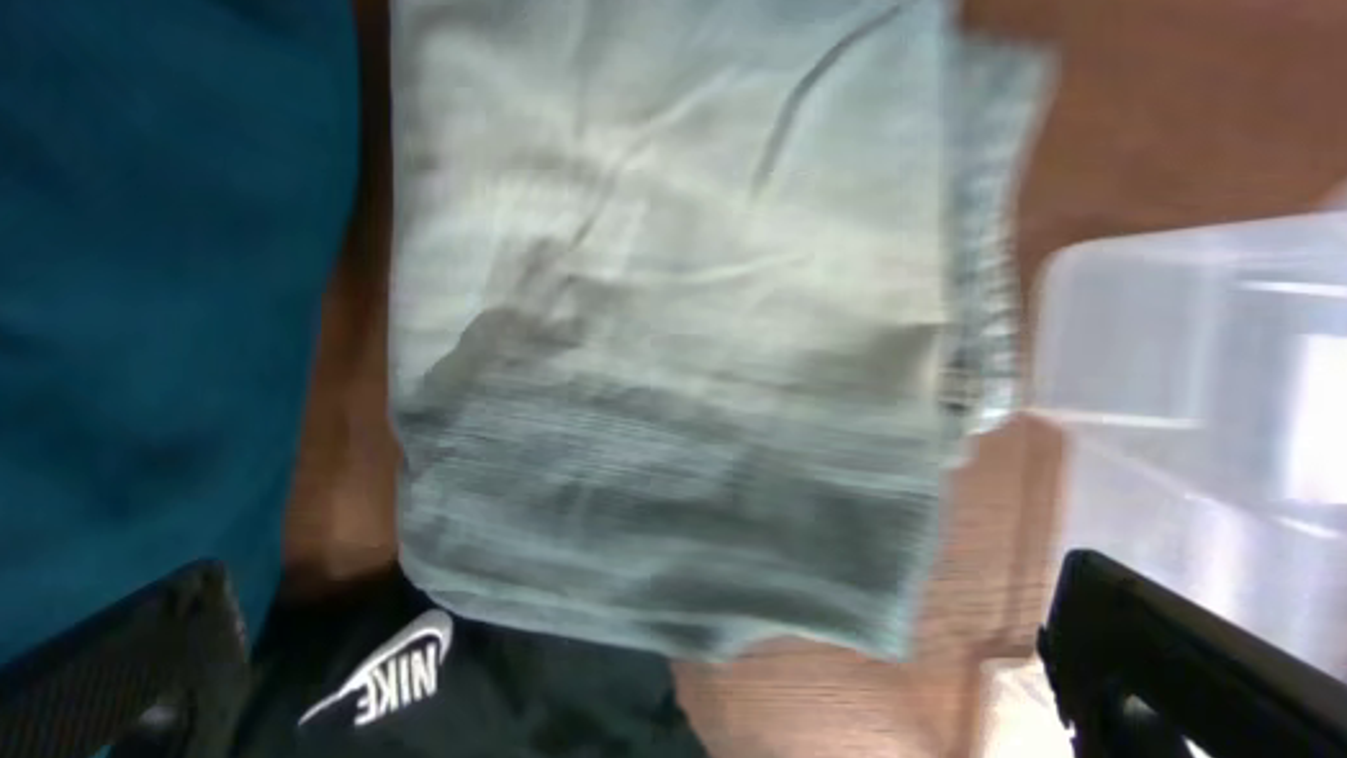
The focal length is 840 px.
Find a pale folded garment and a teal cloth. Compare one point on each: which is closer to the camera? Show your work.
Pale folded garment: at (677, 281), depth ~ 25.9 cm
Teal cloth: at (60, 281), depth ~ 21.5 cm
Comparison: 21.5 < 25.9
Closer: teal cloth
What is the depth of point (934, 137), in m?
0.254
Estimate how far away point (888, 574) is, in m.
0.245
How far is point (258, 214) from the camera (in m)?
0.231
